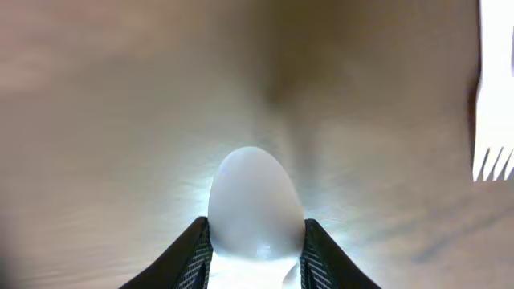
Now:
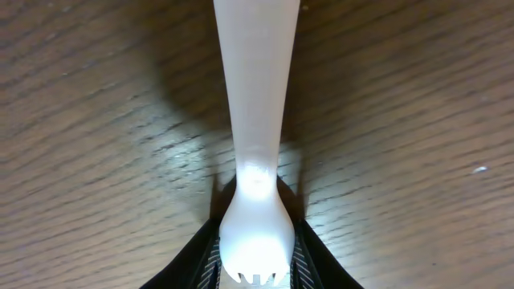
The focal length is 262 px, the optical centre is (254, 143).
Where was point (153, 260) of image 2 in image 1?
[351, 135]
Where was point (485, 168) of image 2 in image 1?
out of view
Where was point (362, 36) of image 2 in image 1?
out of view
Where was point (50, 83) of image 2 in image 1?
out of view
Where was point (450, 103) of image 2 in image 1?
out of view
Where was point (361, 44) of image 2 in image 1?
out of view
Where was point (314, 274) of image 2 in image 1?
on the gripper
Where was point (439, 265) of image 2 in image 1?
out of view
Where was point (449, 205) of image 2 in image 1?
out of view
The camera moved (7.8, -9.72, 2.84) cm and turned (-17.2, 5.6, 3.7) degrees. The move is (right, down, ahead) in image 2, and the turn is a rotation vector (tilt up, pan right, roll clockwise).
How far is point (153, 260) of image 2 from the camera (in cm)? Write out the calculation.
In image 1: (351, 135)
Lens distortion: small
With the camera's turn undone = (351, 135) rotated by (17.2, -5.6, -3.7) degrees = (324, 49)
Shift in y = 49 - 260 = -211 px
Pixels from centre = 49 - 143 = -94 px
Depth = (focal length · move down - pixels from centre · move ahead) / shift = (262 · (-9.72) - (-94) · 2.84) / (-211) = (-2546.64 - (-266.96)) / (-211) = -2279.68 / (-211) = 10.8 cm
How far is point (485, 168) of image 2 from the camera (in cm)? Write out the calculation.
In image 1: out of view, so can't triangulate
Estimated depth ≈ 7.9 cm
